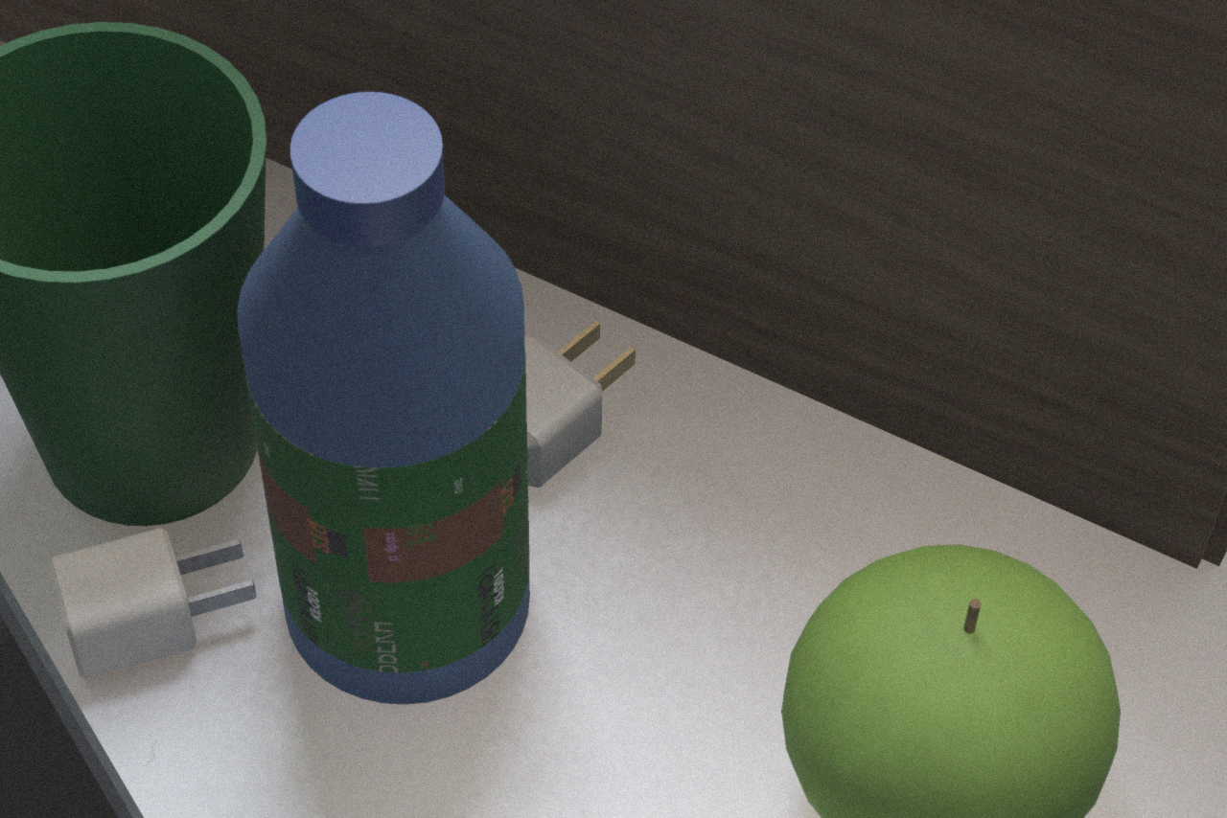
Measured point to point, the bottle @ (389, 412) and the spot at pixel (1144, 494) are 21.0cm apart.
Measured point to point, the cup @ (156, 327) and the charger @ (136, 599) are 7.1cm apart.
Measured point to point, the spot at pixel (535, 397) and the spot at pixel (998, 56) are 15.8cm apart.
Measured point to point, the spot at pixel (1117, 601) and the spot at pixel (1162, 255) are 10.7cm apart.
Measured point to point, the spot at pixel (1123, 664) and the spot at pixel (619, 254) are 16.8cm apart.
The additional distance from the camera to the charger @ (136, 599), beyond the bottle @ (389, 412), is 8.0cm.
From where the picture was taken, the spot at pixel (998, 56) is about 54.7cm away.
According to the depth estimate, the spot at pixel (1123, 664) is 62.2cm from the camera.
